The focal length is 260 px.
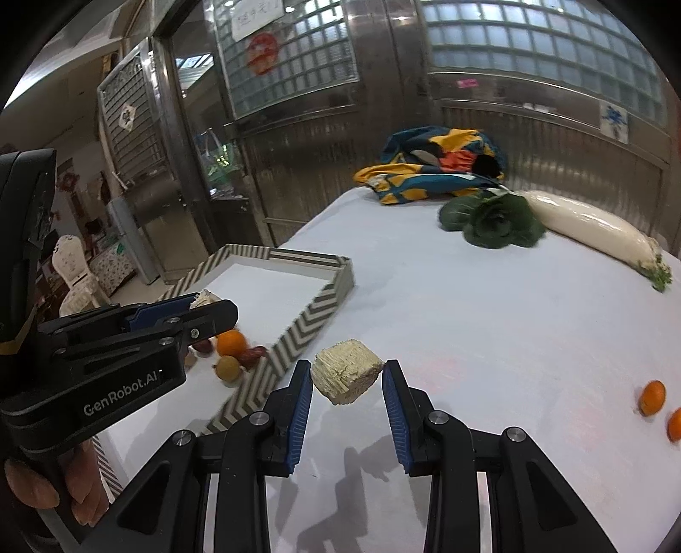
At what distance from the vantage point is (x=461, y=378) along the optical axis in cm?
19.0

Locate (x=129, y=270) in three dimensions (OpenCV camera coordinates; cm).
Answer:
(-264.8, -38.8, 244.2)

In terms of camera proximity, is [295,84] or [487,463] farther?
[295,84]

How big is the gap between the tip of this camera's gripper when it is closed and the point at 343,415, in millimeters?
76

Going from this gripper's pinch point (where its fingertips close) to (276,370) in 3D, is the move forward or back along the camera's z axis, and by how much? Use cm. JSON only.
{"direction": "forward", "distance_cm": 7.8}

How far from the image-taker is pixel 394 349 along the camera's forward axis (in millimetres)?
227

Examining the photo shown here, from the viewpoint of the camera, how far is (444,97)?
442 mm

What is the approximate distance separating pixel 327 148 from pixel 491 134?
1.671 ft

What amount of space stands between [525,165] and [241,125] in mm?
1041

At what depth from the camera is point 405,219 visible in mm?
424

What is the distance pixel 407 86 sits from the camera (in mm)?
471

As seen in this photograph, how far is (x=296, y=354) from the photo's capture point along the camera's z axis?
230 mm

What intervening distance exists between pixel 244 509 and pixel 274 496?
13.4cm

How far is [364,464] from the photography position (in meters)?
0.154

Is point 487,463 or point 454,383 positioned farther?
point 454,383

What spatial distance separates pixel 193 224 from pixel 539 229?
2012 mm

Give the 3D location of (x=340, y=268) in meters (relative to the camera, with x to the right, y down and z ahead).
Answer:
(-0.002, -0.035, 0.271)

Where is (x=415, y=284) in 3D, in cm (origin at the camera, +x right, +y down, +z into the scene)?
(8.3, -2.0, 29.1)

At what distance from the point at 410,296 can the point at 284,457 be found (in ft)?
0.772

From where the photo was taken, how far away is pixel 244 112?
2.705ft

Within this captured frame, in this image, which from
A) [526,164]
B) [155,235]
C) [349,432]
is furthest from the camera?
[155,235]

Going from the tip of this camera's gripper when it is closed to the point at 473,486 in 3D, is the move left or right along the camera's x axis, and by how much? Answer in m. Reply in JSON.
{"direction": "right", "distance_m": 0.031}

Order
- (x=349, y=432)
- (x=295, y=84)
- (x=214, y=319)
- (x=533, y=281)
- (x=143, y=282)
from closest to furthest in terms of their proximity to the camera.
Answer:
1. (x=214, y=319)
2. (x=349, y=432)
3. (x=533, y=281)
4. (x=295, y=84)
5. (x=143, y=282)

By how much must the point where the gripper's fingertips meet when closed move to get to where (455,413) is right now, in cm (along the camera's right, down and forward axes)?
(8.2, 4.6, 4.0)

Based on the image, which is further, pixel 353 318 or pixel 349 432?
pixel 353 318

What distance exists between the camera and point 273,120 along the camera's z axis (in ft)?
2.537

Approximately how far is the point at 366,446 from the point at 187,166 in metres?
2.003
